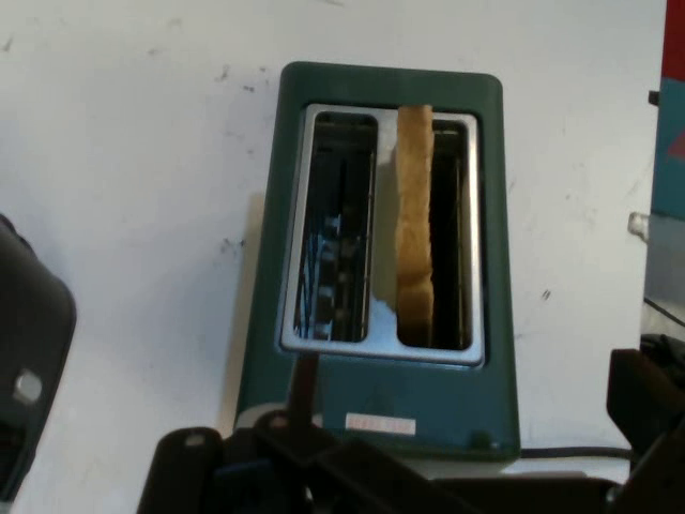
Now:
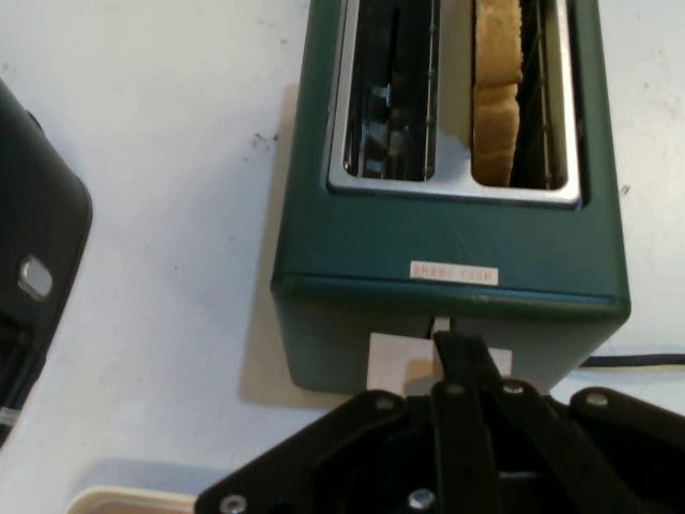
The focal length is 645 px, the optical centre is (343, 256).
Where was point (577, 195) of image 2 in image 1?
[480, 355]
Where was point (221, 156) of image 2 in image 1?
[193, 261]
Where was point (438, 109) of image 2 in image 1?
[372, 277]
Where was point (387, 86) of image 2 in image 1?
[338, 216]
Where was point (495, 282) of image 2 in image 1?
[413, 431]
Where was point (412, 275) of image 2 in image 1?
[347, 426]
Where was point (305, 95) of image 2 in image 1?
[264, 261]
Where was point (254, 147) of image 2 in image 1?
[222, 252]
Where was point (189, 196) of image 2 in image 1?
[164, 299]
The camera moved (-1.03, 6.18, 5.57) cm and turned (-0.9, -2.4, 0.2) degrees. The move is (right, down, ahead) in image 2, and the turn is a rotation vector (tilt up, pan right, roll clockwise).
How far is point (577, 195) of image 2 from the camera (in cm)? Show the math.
Same point in image 1: (480, 355)
Lens distortion: small
With the camera's turn undone = (480, 355) rotated by (0.9, 2.4, -0.2) degrees = (508, 345)
Disparity in y = 345 - 195 = 150 px
Pixels from centre = 345 - 256 = 89 px
Depth = (focal length * move down - pixels from centre * move ahead) / disparity = (645 * 6.18 - 89 * 5.57) / 150 = (3986.1 - 495.73) / 150 = 3490.37 / 150 = 23.3 cm
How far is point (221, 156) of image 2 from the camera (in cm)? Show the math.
Same point in image 1: (193, 261)
Lens distortion: small
With the camera's turn undone = (193, 261) rotated by (0.9, 2.4, -0.2) degrees = (221, 251)
Disparity in y = 251 - 156 = 95 px
Pixels from centre = 251 - 256 = -5 px
Depth = (focal length * move down - pixels from centre * move ahead) / disparity = (645 * 6.18 - (-5) * 5.57) / 95 = (3986.1 - (-27.85)) / 95 = 4013.95 / 95 = 42.3 cm
